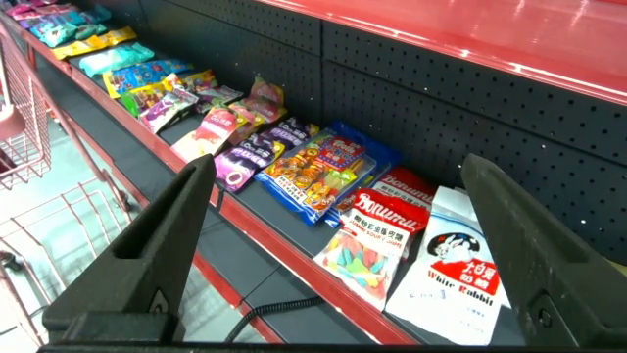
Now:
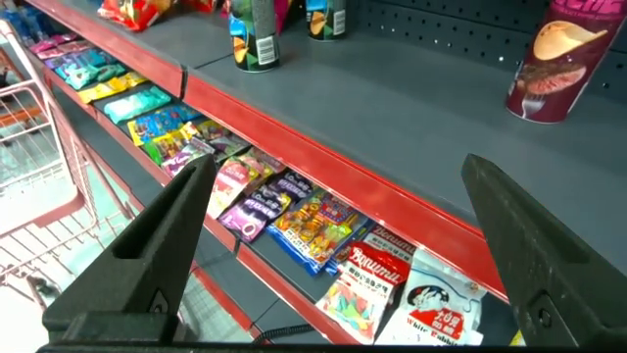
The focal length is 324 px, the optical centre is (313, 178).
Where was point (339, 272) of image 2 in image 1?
[342, 223]
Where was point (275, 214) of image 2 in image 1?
[266, 162]
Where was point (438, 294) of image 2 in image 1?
[466, 243]
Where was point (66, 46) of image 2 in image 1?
[44, 8]
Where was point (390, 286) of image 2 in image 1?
[405, 234]
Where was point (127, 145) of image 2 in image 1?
[103, 100]
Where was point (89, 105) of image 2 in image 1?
[64, 61]
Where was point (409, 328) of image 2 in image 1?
[432, 283]
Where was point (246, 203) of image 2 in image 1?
[233, 152]
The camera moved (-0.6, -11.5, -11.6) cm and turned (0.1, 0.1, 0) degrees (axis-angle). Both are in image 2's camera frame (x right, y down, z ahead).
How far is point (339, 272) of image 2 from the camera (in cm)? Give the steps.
Match in image 1: (342, 223)
Lens distortion: small
With the camera's turn undone = (342, 223) rotated by (-0.1, -0.1, 0) degrees = (341, 224)
Parallax in y = 224 - 272 = -48 px
Pixels from centre = 224 - 178 = 46 px
Depth = (focal length × move down - pixels from centre × move ahead) / parallax = (324 × (-11.5) - 46 × (-11.6)) / (-48) = (-3726 - (-533.6)) / (-48) = -3192.4 / (-48) = 66.5 cm
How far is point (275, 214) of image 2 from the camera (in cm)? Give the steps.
Match in image 1: (266, 162)
Lens distortion: small
With the camera's turn undone = (266, 162) rotated by (-0.1, -0.1, 0) degrees = (265, 163)
Parallax in y = 163 - 214 = -51 px
Pixels from centre = 163 - 178 = -15 px
Depth = (focal length × move down - pixels from centre × move ahead) / parallax = (324 × (-11.5) - (-15) × (-11.6)) / (-51) = (-3726 - 174) / (-51) = -3900 / (-51) = 76.5 cm
